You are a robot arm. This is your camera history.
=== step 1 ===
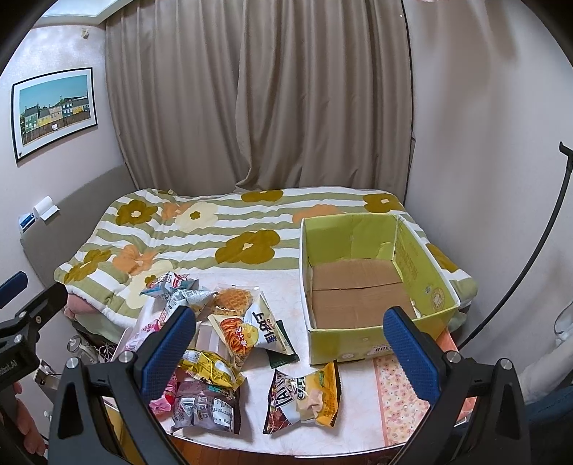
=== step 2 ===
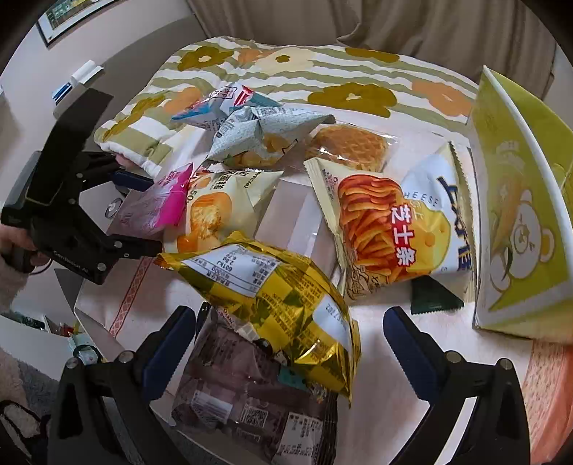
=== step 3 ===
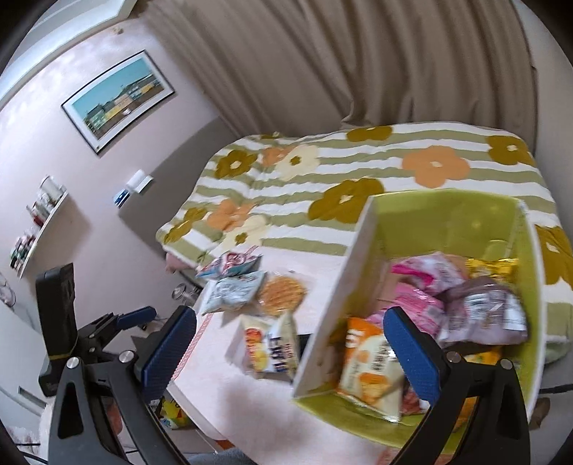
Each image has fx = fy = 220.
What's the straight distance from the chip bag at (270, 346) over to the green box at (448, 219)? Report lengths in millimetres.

325

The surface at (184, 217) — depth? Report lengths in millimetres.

1239

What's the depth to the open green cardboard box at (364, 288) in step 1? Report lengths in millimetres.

463

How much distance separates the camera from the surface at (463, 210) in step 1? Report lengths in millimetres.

824

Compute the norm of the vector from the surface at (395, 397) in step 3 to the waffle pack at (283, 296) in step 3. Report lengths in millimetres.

267

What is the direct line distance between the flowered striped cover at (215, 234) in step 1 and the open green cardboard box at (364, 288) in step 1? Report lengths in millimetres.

829

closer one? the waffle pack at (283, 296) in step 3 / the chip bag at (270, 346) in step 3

chip bag

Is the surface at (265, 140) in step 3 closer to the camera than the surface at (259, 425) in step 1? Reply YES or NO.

NO

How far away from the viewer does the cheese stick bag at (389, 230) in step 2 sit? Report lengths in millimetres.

111

